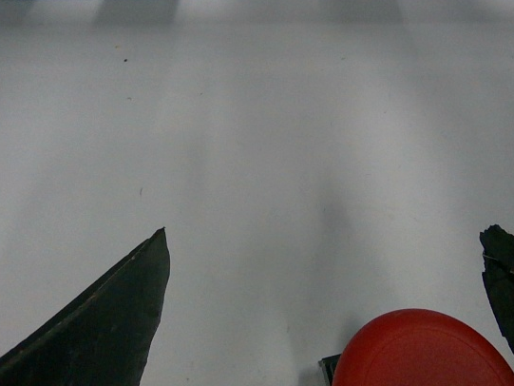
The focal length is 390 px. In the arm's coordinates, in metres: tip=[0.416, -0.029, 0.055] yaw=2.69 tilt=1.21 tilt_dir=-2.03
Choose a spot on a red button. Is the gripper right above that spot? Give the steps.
Red button: at (423, 352)
Spot straight below the gripper: (311, 324)
Offset right in the picture ≈ 0.023 m
Offset up in the picture ≈ -0.024 m
Picture right, in the arm's axes = (cos(yaw), sin(yaw)) = (cos(2.69), sin(2.69)) = (-0.900, 0.436)
Picture up, in the arm's axes = (-sin(yaw), cos(yaw)) = (-0.436, -0.900)
Move = offset right * picture right + offset up * picture up = 0.023 * (-0.900, 0.436) + (-0.024) * (-0.436, -0.900) = (-0.010, 0.032) m
New position = tip + move = (0.416, -0.029) + (-0.010, 0.032) = (0.406, 0.003) m
Distance to move = sqrt((-0.010)^2 + 0.032^2) = 0.034 m
Lined up (within 0.02 m)? 0.034 >= 0.02, so no
